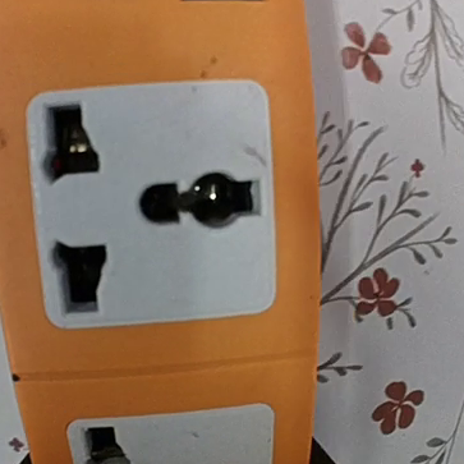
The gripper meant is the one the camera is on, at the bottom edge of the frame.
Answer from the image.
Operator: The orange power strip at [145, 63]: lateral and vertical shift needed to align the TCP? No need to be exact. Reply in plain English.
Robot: To center the orange power strip on the tool axis, the gripper moves 5 millimeters left and 83 millimeters up.
